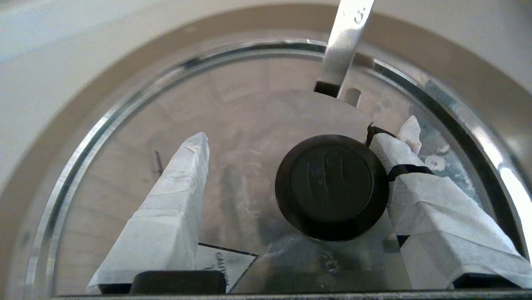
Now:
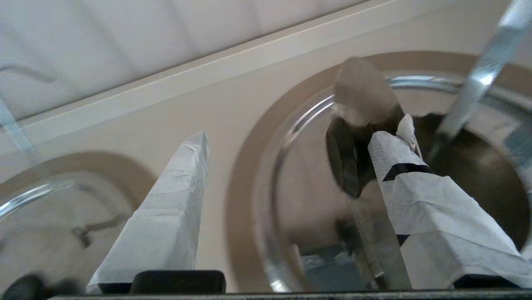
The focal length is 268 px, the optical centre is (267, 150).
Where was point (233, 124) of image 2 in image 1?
[20, 139]
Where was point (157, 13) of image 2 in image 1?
out of view
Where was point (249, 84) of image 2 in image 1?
[56, 73]
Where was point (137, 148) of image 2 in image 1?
out of view
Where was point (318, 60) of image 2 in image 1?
[154, 32]
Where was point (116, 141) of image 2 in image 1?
out of view
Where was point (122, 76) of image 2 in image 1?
out of view
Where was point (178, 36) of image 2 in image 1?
out of view
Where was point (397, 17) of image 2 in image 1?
out of view
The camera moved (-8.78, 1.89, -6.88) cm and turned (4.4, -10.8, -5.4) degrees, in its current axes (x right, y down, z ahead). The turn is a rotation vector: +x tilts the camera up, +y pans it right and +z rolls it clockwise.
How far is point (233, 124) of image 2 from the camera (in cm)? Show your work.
In image 1: (20, 139)
Lens distortion: small
Without the rotation = (20, 139) rotated by (-4.4, 10.8, 5.4) degrees = (102, 142)
Shift in x = 102 - 233 = -131 px
Pixels from centre = 102 - 267 = -165 px
Depth = (focal length * move right - pixels from centre * move ahead) / shift = (268 * (-8.78) - (-165) * (-6.88)) / (-131) = (-2353.04 - 1135.2) / (-131) = -3488.24 / (-131) = 26.6 cm
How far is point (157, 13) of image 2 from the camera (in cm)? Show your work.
In image 1: out of view, so can't triangulate
Depth by eye ≈ 26.8 cm
